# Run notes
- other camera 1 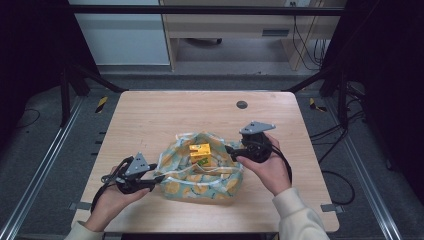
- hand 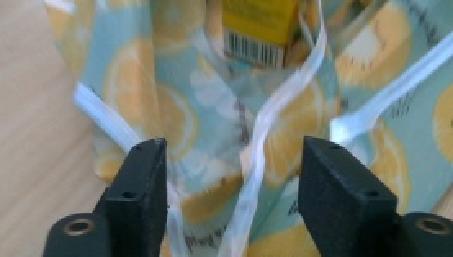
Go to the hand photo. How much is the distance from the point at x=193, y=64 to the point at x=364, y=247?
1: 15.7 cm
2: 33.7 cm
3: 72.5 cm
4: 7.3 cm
1
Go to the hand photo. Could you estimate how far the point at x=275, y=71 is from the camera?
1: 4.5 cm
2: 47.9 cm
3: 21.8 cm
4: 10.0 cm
3
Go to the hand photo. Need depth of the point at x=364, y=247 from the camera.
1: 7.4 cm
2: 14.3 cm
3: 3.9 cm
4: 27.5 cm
1
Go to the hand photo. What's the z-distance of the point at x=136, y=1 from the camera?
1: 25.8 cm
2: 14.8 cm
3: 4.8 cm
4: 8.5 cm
2
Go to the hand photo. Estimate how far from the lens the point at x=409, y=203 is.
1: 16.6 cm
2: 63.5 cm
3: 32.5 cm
1
